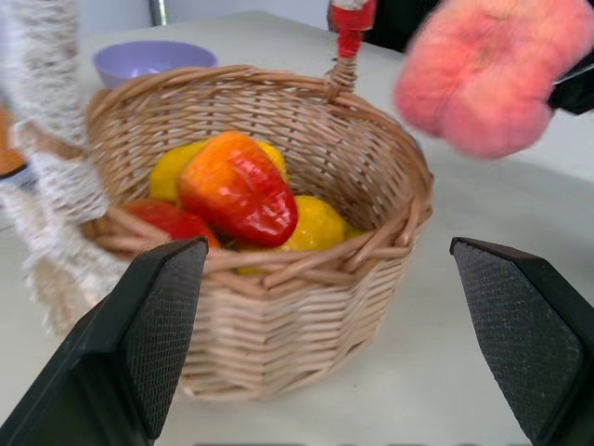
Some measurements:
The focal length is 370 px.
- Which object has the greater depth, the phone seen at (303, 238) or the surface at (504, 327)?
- The camera can't see the phone from here.
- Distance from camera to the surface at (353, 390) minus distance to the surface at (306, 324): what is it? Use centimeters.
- 4.0 cm
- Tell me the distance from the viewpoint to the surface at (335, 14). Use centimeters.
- 22.1 cm
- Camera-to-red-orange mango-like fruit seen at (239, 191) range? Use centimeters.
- 19.5 cm
